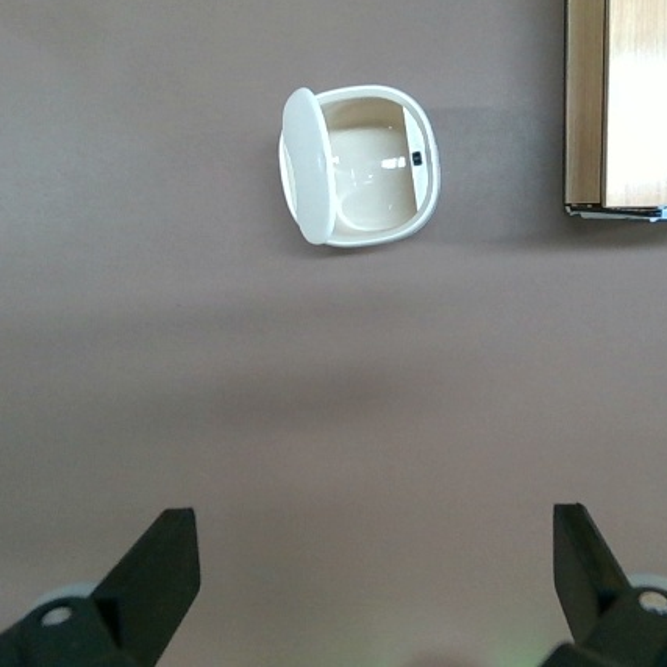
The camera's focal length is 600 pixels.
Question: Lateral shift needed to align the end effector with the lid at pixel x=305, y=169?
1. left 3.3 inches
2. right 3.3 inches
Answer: 1

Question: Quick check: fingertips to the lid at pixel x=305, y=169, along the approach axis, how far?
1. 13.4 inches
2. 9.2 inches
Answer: 1

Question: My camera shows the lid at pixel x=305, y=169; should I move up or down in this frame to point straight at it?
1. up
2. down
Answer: 1

